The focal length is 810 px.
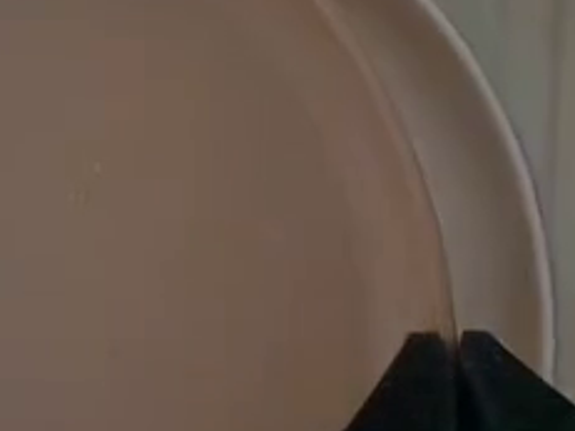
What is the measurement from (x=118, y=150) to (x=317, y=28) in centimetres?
3.8

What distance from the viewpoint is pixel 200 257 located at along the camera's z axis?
0.428 ft

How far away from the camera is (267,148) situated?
12.8 cm

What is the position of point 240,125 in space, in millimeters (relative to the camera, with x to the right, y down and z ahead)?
(-7, -14, 129)

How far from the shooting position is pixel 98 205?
13.5 centimetres

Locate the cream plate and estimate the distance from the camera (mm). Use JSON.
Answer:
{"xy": [496, 230], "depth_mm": 136}

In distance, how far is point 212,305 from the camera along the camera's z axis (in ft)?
0.426

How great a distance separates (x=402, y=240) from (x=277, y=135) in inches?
1.01

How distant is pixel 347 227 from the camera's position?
124 millimetres

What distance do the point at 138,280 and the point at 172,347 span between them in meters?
0.012

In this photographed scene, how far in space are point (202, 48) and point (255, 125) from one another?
0.015m

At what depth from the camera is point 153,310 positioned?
13.2cm

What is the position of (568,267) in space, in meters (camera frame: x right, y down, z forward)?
(0.104, 0.019, 0.288)

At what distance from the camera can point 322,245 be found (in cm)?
12.5

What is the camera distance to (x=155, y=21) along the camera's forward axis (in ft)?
0.436
